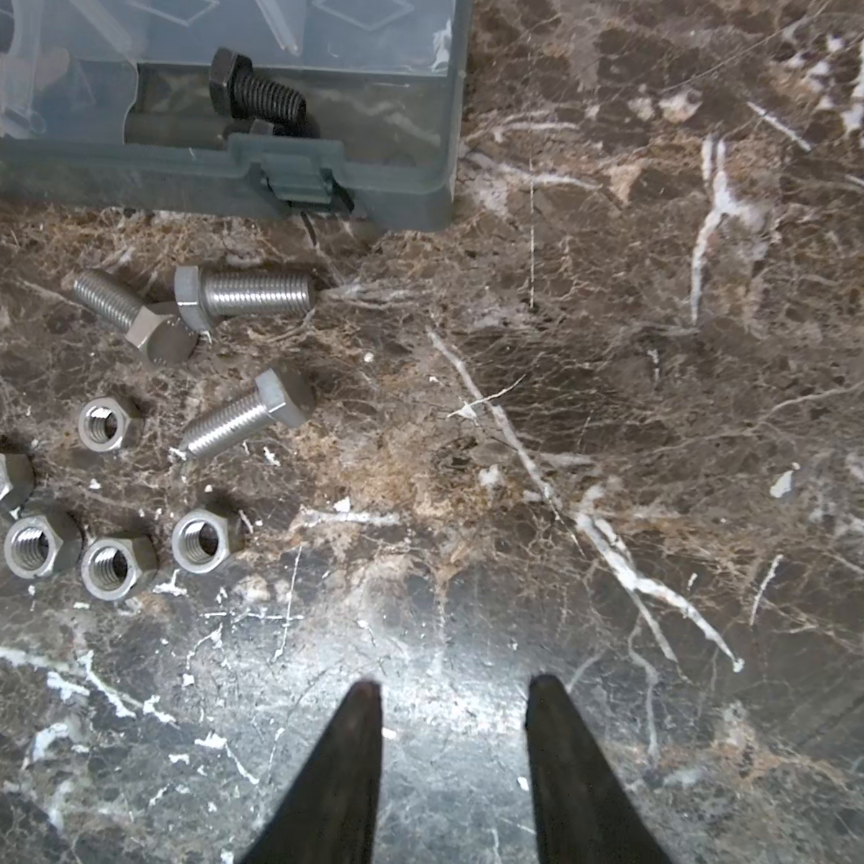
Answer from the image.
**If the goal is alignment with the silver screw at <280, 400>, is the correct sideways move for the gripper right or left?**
left

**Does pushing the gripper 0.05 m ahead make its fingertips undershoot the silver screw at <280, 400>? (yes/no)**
yes

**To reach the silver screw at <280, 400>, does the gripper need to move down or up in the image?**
up

